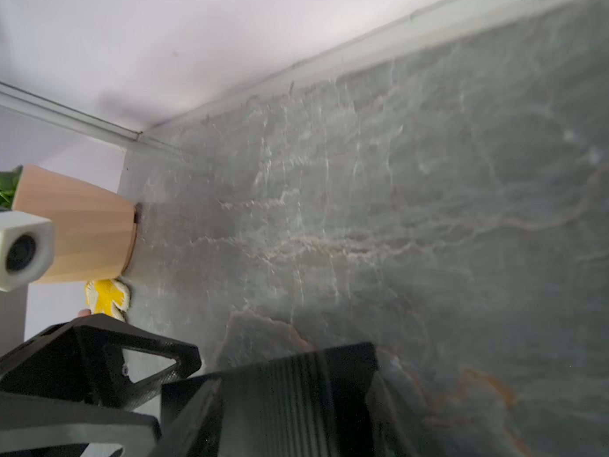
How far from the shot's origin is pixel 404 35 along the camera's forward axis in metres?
0.13

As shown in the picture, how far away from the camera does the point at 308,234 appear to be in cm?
14.9

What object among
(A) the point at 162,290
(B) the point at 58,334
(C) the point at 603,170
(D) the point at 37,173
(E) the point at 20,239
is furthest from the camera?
(D) the point at 37,173

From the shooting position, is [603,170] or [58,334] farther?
[58,334]

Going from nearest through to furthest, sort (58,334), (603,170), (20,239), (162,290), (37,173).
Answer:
1. (603,170)
2. (20,239)
3. (58,334)
4. (162,290)
5. (37,173)

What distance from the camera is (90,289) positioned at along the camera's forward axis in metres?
0.49

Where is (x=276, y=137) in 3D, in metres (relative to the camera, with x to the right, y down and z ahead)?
(-0.018, -0.053, 0.184)

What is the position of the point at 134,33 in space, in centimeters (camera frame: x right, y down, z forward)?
(-12.8, -13.7, 21.8)

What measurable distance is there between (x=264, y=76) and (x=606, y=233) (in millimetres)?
203

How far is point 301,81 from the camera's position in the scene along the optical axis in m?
0.17

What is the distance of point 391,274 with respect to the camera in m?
0.11

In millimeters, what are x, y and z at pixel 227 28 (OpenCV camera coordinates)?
(-48, -116, 181)

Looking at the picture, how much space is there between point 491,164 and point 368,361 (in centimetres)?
7.3

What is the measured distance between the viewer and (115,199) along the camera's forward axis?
1.272 feet

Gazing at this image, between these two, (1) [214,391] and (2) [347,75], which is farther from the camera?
(2) [347,75]

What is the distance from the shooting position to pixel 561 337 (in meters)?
0.08

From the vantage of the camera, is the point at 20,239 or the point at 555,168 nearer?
the point at 555,168

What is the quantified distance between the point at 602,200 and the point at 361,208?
0.07 m

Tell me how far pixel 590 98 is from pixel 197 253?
0.24 metres

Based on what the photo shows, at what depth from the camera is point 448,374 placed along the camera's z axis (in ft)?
0.31

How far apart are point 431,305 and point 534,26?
0.09 meters

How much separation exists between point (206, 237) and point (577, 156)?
0.21 meters

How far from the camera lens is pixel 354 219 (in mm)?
130
